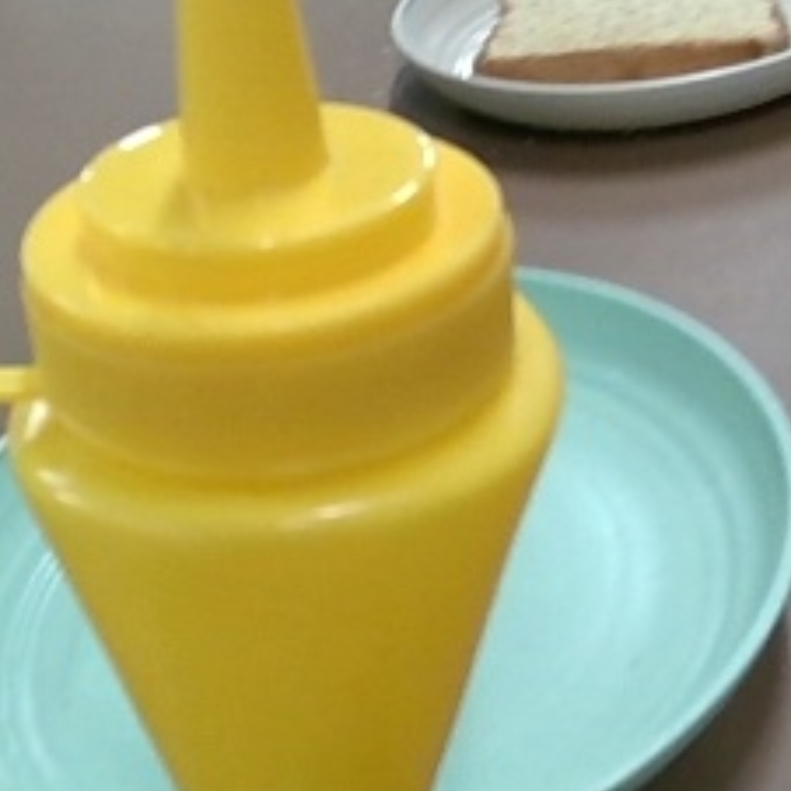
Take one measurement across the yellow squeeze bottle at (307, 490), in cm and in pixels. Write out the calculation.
Physical size ≈ 3.9 cm
Edges: (73, 575), (557, 401)
Size in pixels = √((557 - 73)² + (575 - 401)²) = 514 px
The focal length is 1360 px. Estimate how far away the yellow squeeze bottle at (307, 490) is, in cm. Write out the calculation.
Depth = focal length × physical size / size in pixels = 1360 × 3.9 / 514 = 10.3 cm
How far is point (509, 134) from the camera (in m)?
0.50
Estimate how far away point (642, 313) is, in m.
0.34
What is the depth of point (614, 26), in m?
0.51
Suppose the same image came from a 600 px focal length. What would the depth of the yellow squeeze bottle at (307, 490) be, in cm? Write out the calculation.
Depth = focal length × physical size / size in pixels = 600 × 3.9 / 514 = 4.6 cm
